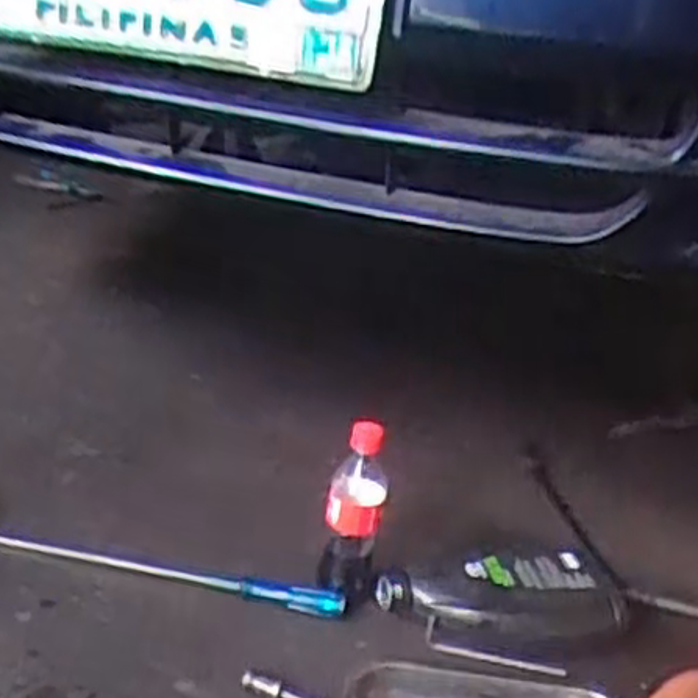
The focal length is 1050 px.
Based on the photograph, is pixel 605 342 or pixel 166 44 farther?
pixel 605 342

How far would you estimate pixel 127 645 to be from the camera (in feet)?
3.118

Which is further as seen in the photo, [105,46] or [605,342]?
[605,342]

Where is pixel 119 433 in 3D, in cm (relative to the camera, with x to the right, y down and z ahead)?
(-27.8, 10.2, 126.7)

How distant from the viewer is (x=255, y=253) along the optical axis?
5.187 feet

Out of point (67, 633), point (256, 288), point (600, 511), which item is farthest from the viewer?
point (256, 288)

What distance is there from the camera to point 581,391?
5.538ft

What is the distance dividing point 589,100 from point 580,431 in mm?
673

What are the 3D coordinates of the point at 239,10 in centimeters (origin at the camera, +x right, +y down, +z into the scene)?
(-7.9, -24.4, 77.1)

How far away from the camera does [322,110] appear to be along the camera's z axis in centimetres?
80.3

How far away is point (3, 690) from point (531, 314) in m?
0.904

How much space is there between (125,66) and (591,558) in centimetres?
65.4

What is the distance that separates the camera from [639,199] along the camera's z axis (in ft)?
2.603

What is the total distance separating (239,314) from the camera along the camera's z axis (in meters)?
1.715

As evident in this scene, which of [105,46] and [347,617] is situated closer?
[105,46]

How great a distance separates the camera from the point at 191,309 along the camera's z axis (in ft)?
5.645

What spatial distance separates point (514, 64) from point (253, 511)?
62.7cm

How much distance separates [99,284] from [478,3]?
1048 mm

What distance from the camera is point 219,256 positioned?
5.307 ft

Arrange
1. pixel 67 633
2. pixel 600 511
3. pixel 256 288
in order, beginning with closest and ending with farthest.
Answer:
1. pixel 67 633
2. pixel 600 511
3. pixel 256 288

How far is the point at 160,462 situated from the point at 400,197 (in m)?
0.556

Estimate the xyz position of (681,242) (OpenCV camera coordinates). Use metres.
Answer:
(0.248, -0.079, 0.798)

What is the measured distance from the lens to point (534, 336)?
61.75 inches
